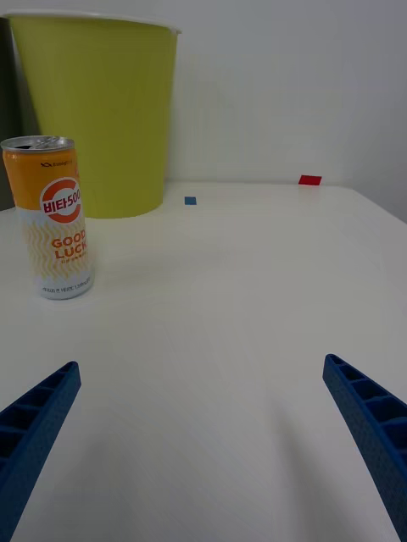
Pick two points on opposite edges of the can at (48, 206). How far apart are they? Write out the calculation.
Physical size ≈ 13.8 cm
Edges: (36, 135), (64, 298)
Size in pixels = √((64 − 36)² + (298 − 135)²) = 165 px
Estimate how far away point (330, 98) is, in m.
0.574
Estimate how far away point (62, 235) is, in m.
0.269
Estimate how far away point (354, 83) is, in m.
0.562
